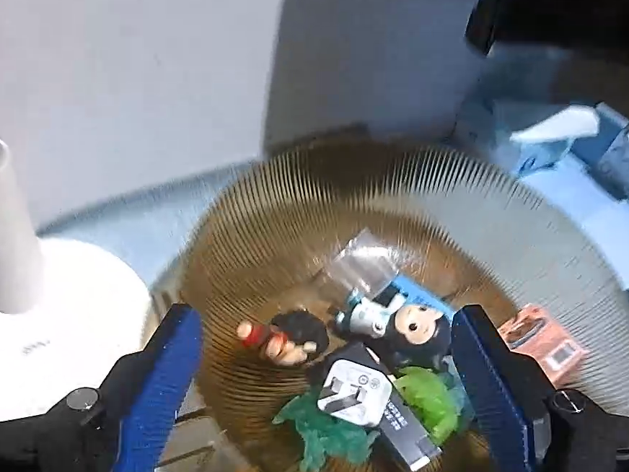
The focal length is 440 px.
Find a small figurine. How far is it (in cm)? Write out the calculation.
Position in the image: (293, 337)
Edges: (251, 347), (327, 332)
Size in pixels = √((327 − 251)² + (347 − 332)²) = 77 px
True size ≈ 4.2 cm
Distance from the camera = focal length × true size / size in pixels = 440 × 4.2 / 77 = 24.0 cm
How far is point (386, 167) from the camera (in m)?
0.326
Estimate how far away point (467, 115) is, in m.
0.463
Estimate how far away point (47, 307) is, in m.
0.225
